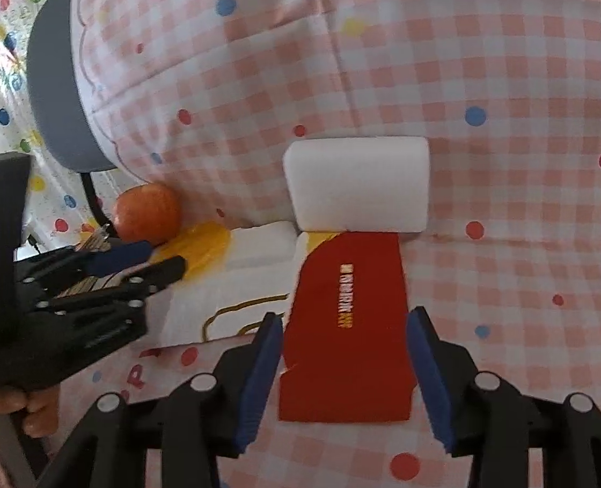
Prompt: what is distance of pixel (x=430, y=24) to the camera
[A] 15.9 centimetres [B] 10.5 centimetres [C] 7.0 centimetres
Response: A

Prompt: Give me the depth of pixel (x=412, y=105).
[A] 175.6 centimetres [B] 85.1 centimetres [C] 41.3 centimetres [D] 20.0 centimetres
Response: D

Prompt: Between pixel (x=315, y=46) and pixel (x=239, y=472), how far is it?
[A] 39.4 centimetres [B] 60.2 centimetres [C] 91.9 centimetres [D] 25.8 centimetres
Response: D

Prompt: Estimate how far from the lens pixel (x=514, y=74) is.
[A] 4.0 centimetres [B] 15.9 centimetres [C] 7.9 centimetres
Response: B

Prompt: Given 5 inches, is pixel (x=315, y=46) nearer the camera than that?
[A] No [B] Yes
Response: A

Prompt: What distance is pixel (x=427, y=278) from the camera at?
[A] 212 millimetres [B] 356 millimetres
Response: A

